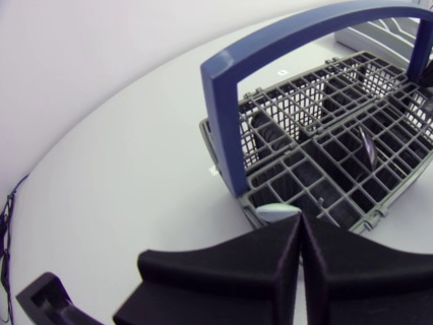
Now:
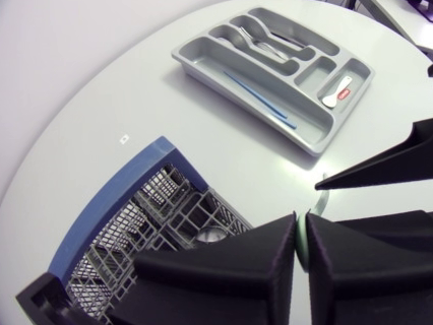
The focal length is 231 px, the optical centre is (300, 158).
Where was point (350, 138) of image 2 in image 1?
out of view
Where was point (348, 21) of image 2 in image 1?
out of view
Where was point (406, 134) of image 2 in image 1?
out of view
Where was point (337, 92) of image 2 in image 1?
out of view
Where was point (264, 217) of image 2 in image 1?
hidden
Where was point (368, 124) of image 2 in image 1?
out of view
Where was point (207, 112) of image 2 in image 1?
hidden
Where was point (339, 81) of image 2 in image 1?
out of view
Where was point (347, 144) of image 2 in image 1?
out of view
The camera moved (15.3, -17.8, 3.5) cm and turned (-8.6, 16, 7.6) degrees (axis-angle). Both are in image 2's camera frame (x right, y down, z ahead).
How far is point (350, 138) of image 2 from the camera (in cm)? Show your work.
Match in image 1: out of view, so can't triangulate
Estimated depth ~ 42.4 cm
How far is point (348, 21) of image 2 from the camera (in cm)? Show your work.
Match in image 1: out of view, so can't triangulate
Estimated depth ~ 65.7 cm
